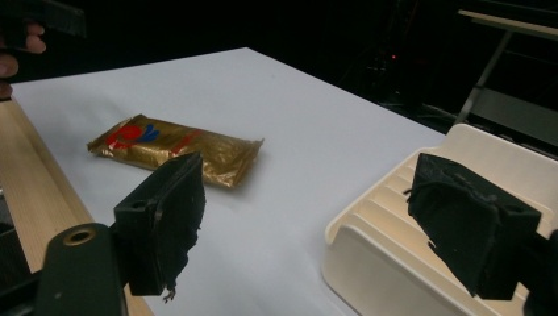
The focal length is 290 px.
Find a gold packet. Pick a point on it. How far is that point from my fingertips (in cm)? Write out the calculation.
Where the fingertips would meet: at (301, 174), depth ≈ 11.2 cm
Gold packet: at (144, 141), depth ≈ 34.0 cm
Forward = object depth − fingertip depth = 34.0 − 11.2 = 22.8 cm
Right of the fingertips ≈ -16.9 cm
Down from the fingertips ≈ -2.6 cm
Distance = √(forward² + right² + down²) = √(22.8² + (-16.9)² + (-2.6)²) = 28.5 cm
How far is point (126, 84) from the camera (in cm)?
51.2
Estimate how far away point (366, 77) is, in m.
1.848
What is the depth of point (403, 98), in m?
2.060
